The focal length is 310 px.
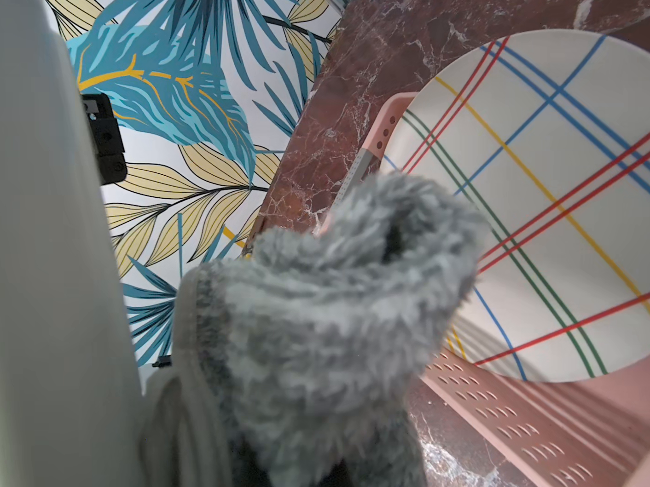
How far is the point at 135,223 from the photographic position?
621 millimetres

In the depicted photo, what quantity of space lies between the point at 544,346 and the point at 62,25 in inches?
29.89

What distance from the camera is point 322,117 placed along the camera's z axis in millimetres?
615

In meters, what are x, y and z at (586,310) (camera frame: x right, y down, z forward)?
(0.175, 0.041, 0.233)

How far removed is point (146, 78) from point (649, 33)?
0.68m

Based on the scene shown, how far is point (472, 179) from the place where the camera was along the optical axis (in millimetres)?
291

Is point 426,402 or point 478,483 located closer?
point 478,483

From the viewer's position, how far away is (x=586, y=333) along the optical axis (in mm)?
233

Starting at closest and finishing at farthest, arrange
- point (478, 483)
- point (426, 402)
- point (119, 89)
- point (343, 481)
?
point (343, 481) → point (478, 483) → point (426, 402) → point (119, 89)

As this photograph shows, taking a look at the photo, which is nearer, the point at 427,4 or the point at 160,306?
the point at 427,4

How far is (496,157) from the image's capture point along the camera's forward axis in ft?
0.89

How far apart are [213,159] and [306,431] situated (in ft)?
2.27

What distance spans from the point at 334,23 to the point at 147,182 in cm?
56.7

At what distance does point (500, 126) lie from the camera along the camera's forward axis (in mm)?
267

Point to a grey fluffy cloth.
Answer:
(327,302)

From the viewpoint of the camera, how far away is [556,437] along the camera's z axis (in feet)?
0.81

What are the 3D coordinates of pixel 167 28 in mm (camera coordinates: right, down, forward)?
(-303, -384, 549)

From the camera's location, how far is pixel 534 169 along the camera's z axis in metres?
0.25
